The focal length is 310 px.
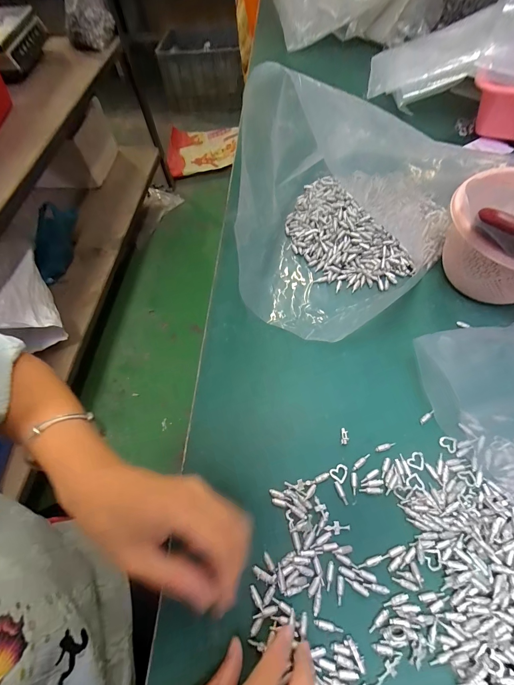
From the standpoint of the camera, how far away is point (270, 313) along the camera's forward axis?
0.361m

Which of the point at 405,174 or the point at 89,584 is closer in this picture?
the point at 89,584

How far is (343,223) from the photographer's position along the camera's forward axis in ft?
1.326

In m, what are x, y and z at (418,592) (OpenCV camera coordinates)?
(0.125, 0.193, 0.228)

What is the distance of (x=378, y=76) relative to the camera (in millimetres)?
567

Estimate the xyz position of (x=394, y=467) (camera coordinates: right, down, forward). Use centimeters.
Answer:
(12.5, 11.4, 27.4)

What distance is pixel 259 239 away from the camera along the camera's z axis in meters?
0.394

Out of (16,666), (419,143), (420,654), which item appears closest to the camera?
(16,666)

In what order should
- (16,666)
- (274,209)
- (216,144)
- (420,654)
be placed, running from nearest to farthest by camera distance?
(16,666)
(420,654)
(274,209)
(216,144)

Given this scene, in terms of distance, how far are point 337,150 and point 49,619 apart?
1.758ft

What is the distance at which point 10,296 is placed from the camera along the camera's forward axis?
2.657ft

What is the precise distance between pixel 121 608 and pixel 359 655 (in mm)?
235

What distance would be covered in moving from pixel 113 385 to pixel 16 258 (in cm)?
47.0

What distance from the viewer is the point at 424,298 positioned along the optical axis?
36.8cm

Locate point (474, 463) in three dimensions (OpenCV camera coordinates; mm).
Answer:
(198, 111, 273)

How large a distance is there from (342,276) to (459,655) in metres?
0.353

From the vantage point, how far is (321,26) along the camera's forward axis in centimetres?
67.4

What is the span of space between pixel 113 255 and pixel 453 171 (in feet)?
3.411

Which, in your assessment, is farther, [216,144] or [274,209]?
[216,144]

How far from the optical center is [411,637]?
0.212 metres

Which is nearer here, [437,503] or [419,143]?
[437,503]

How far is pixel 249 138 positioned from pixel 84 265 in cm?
106.4

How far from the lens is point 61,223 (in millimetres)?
1128
